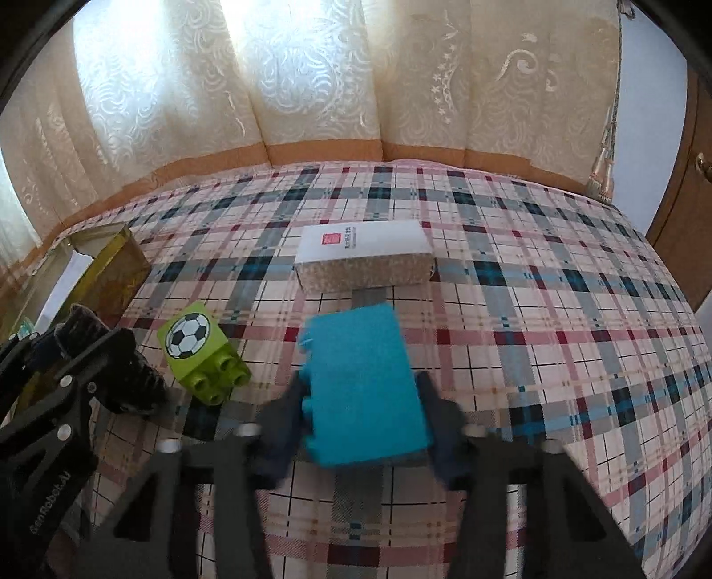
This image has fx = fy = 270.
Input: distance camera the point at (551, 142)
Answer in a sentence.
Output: Along the camera's viewing axis, the point at (551, 142) is 0.238 m out.
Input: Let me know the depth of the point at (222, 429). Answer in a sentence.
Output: The range from the camera to the point at (222, 429) is 0.115 m.
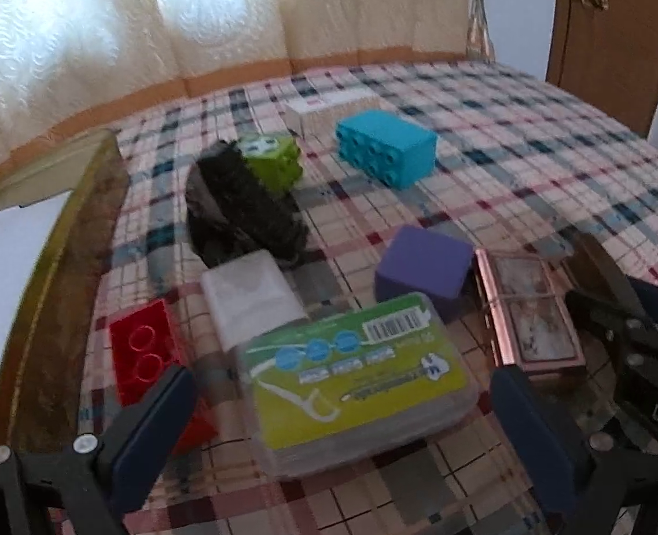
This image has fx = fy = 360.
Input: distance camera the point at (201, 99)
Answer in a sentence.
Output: Along the camera's viewing axis, the point at (201, 99) is 0.410 m out.
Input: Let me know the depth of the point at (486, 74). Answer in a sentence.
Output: The range from the camera to the point at (486, 74) is 0.456 m.
